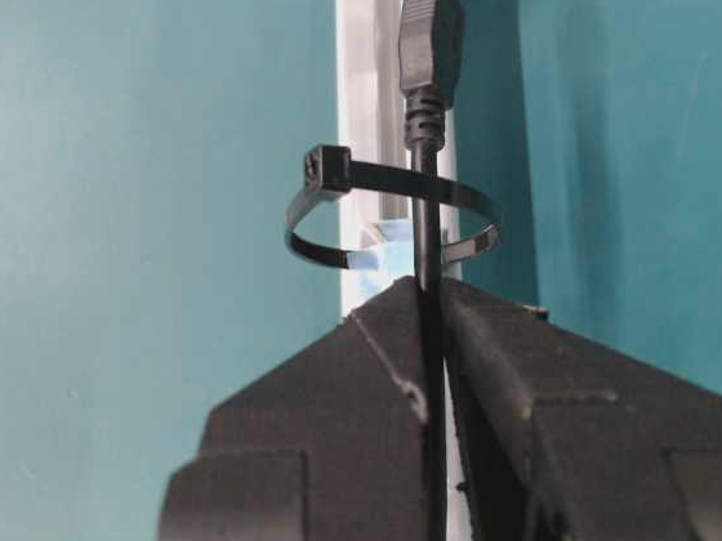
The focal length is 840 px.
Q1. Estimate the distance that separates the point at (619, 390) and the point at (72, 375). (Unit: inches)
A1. about 7.1 in

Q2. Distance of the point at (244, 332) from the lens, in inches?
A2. about 9.0 in

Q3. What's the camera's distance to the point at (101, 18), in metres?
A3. about 0.258 m

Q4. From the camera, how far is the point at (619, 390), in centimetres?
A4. about 8.6 cm

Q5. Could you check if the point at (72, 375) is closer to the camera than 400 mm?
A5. yep

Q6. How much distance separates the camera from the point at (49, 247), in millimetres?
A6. about 241 mm

